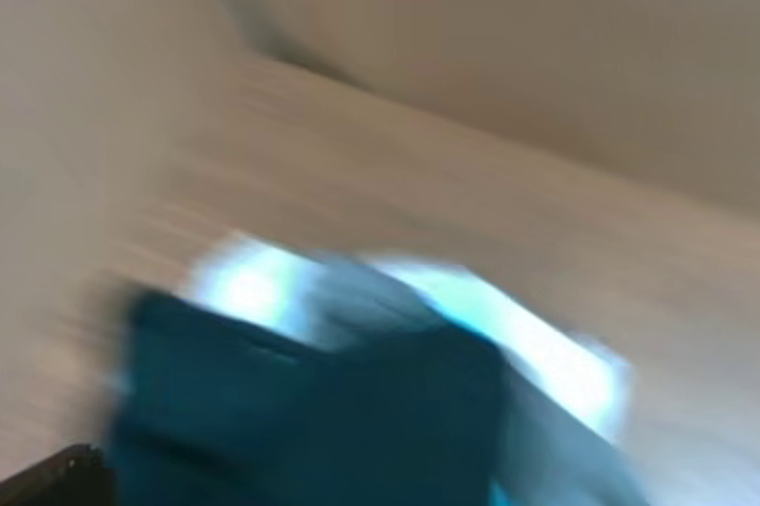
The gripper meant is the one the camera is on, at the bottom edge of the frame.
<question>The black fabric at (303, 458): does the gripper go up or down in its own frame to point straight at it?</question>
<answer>down</answer>
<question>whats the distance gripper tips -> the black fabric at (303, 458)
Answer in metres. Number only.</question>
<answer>0.30</answer>
